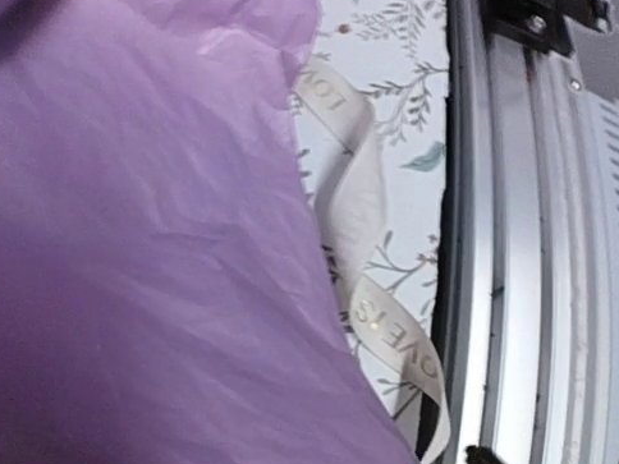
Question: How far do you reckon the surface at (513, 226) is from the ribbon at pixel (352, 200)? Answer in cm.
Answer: 8.6 cm

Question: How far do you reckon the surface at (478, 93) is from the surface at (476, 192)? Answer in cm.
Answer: 6.2 cm

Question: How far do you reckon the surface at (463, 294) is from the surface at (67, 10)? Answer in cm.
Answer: 18.2 cm

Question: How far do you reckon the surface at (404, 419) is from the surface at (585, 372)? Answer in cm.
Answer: 9.8 cm

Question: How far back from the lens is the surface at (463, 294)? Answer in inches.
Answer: 7.1 in

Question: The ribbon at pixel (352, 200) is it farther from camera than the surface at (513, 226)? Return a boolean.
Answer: false

